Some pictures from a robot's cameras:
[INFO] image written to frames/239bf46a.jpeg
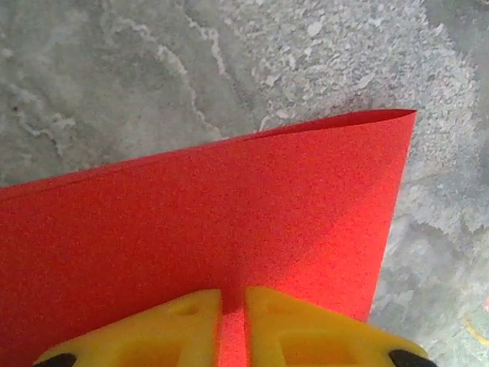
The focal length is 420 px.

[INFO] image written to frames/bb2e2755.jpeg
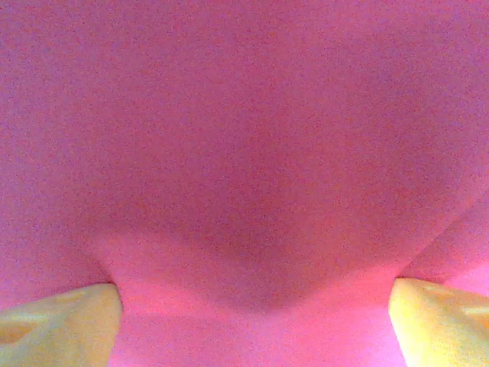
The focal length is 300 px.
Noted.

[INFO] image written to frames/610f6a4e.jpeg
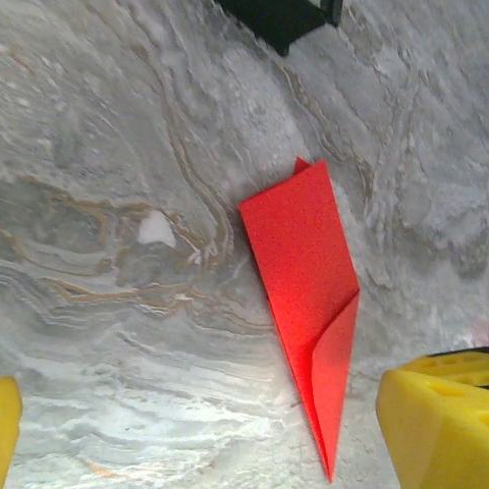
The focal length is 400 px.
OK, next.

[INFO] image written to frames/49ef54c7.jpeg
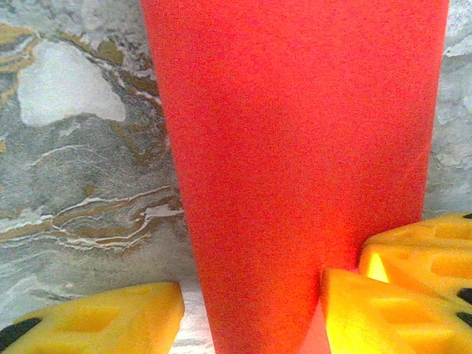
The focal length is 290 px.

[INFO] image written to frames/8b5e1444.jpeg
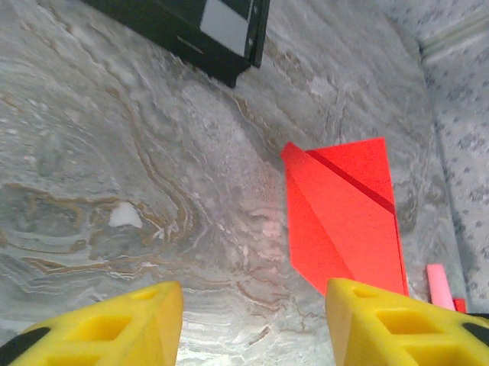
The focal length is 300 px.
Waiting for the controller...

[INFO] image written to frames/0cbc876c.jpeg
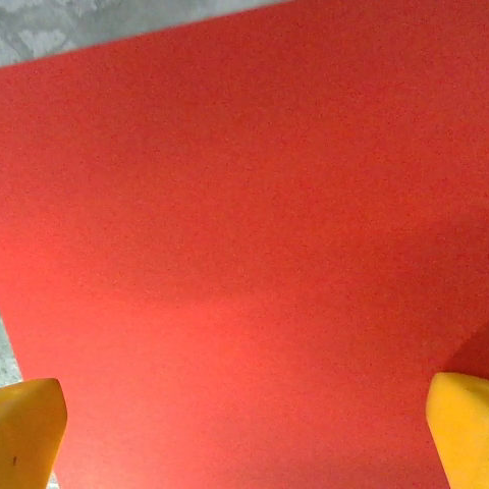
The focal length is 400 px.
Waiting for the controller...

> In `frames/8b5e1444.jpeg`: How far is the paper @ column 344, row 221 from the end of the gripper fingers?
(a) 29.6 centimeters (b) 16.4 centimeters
b
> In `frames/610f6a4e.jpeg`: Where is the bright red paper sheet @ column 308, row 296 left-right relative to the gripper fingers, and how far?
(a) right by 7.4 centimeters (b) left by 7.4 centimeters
a
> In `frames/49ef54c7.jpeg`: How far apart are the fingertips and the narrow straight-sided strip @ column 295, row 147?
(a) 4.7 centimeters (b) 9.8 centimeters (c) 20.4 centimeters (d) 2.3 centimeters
a
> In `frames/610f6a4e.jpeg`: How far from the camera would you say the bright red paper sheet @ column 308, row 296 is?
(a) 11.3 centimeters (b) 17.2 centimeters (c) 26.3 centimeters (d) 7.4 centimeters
c
